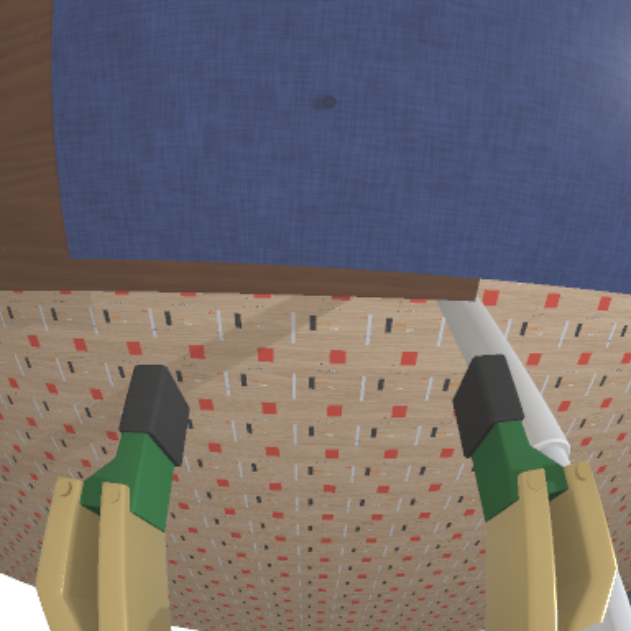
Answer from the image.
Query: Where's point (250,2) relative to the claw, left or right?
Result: Left
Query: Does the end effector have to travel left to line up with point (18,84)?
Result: Yes
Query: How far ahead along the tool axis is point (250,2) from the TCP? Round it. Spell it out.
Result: Thirty centimetres
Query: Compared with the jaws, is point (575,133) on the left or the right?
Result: Right
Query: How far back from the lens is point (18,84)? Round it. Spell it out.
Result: Twenty-eight centimetres
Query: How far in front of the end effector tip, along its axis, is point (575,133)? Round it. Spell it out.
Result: Twenty-six centimetres
